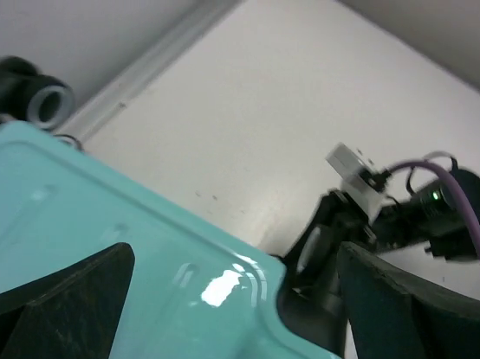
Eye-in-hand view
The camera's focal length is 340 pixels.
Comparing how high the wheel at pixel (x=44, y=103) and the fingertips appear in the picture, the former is higher.
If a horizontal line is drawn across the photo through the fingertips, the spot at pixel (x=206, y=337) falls below it.
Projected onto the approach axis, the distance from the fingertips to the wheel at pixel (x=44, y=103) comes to 24.6 centimetres.
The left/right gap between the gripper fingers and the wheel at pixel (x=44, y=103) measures 21.7 centimetres to the left.
